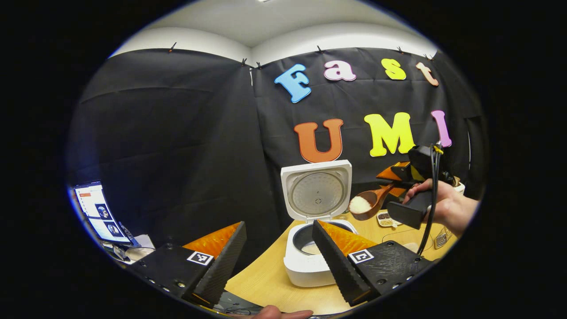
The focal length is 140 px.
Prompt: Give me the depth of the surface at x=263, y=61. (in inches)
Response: Approximately 36.7 in.

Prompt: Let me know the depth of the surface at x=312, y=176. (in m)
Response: Approximately 0.419 m.

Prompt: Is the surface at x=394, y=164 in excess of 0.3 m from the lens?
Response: Yes.

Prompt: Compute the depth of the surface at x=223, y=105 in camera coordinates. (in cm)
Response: Approximately 73.2 cm.

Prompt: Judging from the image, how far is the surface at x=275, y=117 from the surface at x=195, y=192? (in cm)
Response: Approximately 72.5 cm.

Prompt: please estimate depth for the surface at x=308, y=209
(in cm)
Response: Approximately 46.5 cm.

